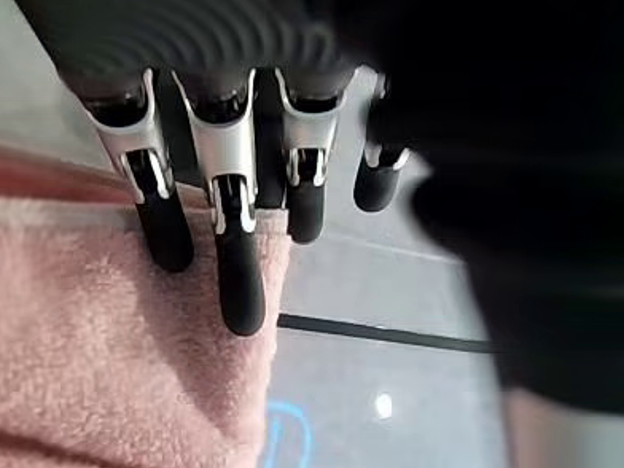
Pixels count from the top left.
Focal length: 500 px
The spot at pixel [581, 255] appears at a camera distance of 5.7 centimeters.
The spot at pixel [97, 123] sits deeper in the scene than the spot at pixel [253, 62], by 3.2 centimeters.
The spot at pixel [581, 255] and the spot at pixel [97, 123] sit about 9.9 centimeters from each other.
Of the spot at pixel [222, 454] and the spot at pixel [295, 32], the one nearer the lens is the spot at pixel [295, 32].
